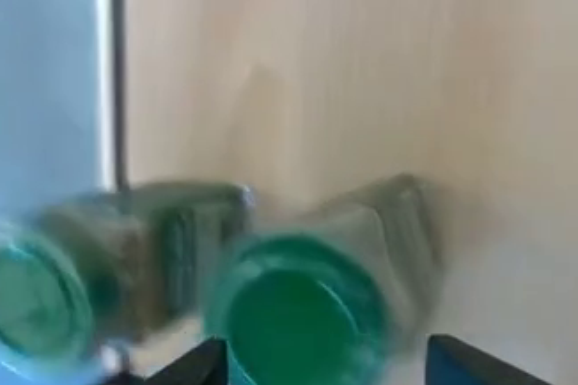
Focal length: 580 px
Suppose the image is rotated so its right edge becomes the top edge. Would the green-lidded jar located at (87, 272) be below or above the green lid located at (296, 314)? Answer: below
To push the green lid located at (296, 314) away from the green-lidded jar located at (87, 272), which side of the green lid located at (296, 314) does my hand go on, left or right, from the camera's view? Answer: left
